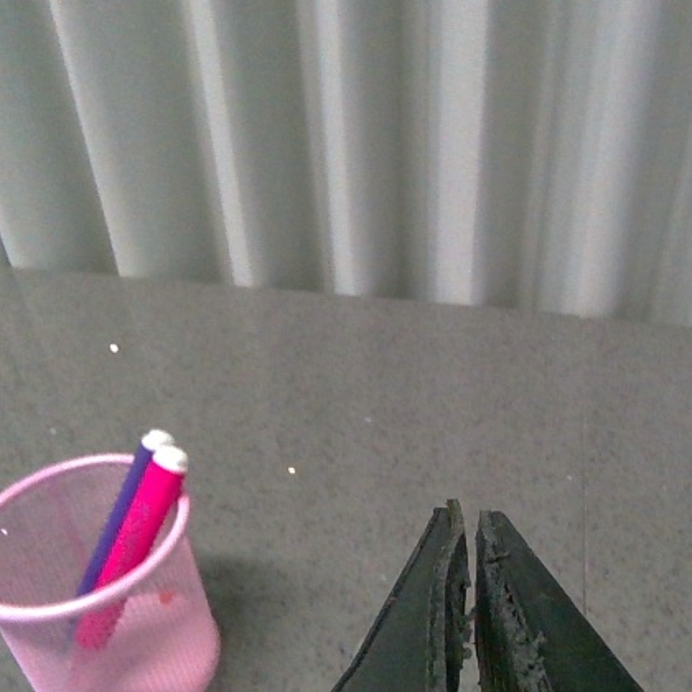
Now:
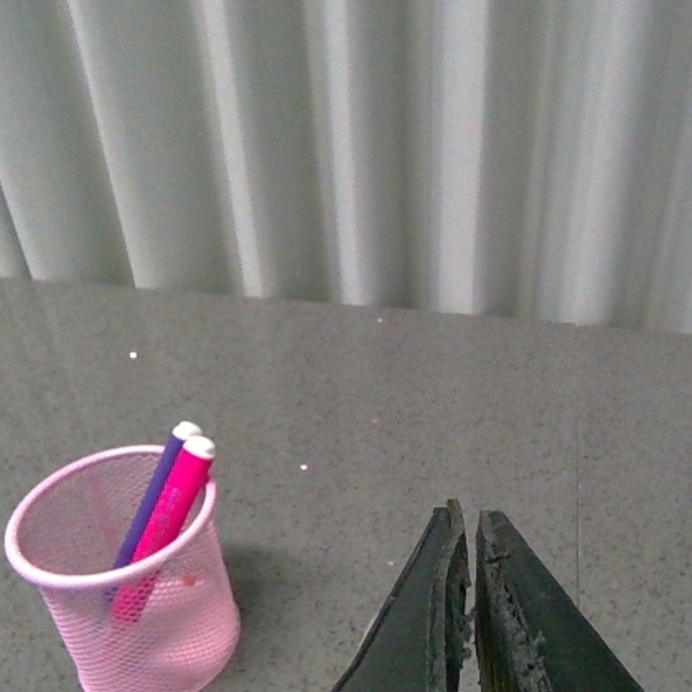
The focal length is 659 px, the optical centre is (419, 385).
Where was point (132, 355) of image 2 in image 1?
[113, 347]
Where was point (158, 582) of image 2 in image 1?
[129, 604]
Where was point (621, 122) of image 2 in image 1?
[631, 103]
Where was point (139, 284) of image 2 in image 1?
[123, 272]
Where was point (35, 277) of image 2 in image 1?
[14, 265]
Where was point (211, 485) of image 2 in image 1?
[184, 499]
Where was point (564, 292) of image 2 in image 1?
[567, 282]
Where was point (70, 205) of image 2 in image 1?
[50, 189]
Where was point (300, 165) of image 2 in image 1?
[291, 148]
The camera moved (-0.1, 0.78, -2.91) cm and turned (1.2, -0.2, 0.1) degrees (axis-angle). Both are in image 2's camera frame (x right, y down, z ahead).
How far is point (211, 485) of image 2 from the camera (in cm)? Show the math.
Match in image 1: (184, 499)
Lens distortion: small
With the camera's turn undone = (184, 499) rotated by (-1.2, 0.2, -0.1) degrees = (186, 514)
Disparity in y = 514 - 485 = 29 px
Pixels from centre = 514 - 385 = 129 px
Depth = (focal length * move down - pixels from centre * move ahead) / disparity = (659 * 0.78 - 129 * (-2.91)) / 29 = (514.02 - (-375.39)) / 29 = 889.41 / 29 = 30.7 cm
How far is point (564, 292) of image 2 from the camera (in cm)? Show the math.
Match in image 1: (567, 282)
Lens distortion: small
With the camera's turn undone = (567, 282) rotated by (-1.2, 0.2, -0.1) degrees = (569, 296)
Disparity in x = 569 - 564 = 5 px, too small to triangulate
Depth by eye: about 68.1 cm
